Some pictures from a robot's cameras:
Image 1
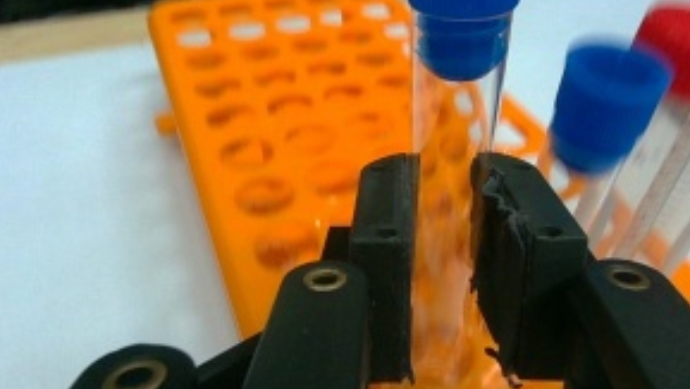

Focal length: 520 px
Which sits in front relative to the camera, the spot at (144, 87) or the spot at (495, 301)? The spot at (495, 301)
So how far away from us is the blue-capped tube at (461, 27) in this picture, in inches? About 2.2 inches
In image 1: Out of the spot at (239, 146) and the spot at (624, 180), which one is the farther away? The spot at (239, 146)
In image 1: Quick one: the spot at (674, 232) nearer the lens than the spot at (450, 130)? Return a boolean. False
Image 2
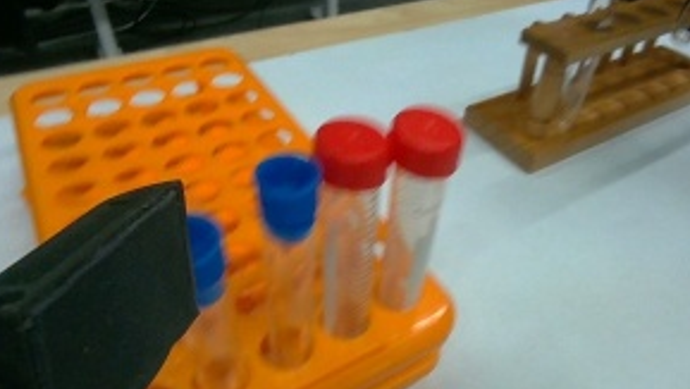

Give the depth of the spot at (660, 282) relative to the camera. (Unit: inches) About 10.1 inches
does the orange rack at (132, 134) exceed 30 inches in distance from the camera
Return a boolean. False
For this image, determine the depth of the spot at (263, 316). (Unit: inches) About 7.3 inches
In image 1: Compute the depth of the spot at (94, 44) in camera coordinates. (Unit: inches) About 14.2 inches
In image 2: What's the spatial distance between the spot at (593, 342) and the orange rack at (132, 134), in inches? About 9.6 inches
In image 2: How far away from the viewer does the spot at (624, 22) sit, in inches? About 11.9 inches
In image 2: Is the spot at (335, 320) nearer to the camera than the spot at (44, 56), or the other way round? The spot at (335, 320)
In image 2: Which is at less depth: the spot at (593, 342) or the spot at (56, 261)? The spot at (56, 261)
